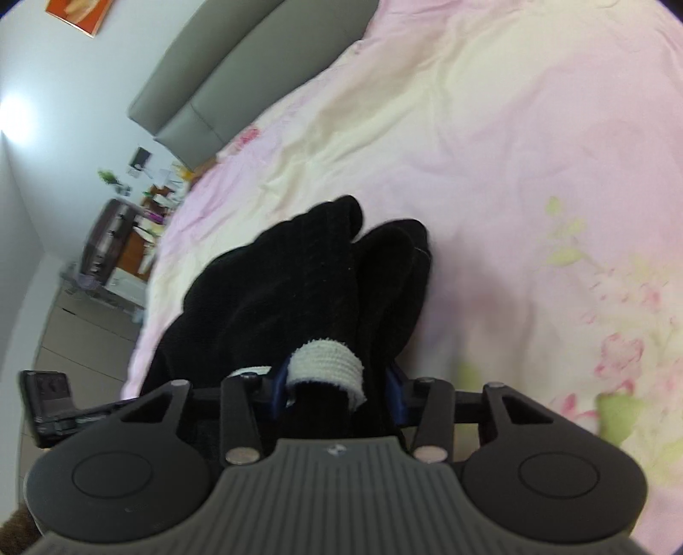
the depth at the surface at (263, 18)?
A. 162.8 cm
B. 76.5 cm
B
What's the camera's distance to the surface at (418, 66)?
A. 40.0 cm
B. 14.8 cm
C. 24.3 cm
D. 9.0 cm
A
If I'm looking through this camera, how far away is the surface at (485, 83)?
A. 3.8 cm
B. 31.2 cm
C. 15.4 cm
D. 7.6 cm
B
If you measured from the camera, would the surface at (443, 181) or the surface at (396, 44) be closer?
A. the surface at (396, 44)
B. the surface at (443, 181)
B
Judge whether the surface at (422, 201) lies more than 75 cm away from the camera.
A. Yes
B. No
B
